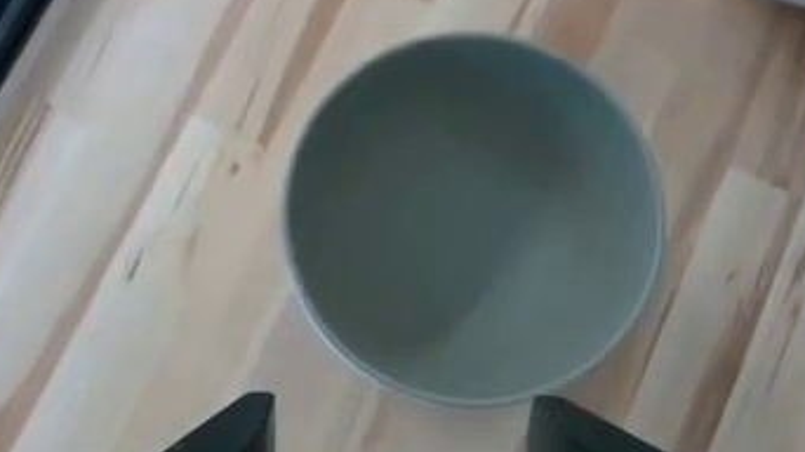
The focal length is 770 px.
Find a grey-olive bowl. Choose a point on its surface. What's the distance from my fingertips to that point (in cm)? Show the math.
Where the fingertips would meet: at (417, 434), depth ~ 11.0 cm
Grey-olive bowl: at (476, 217), depth ~ 35.9 cm
Ahead = object depth - fingertip depth = 35.9 - 11.0 = 24.9 cm
Right of the fingertips ~ 5.1 cm
Down from the fingertips ~ -5.8 cm
Straight-line distance = sqrt(ahead**2 + right**2 + down**2) = sqrt(24.9**2 + 5.1**2 + (-5.8)**2) = 26.1 cm
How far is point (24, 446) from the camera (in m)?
0.365
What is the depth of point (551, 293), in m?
0.344
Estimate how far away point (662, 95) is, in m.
0.403
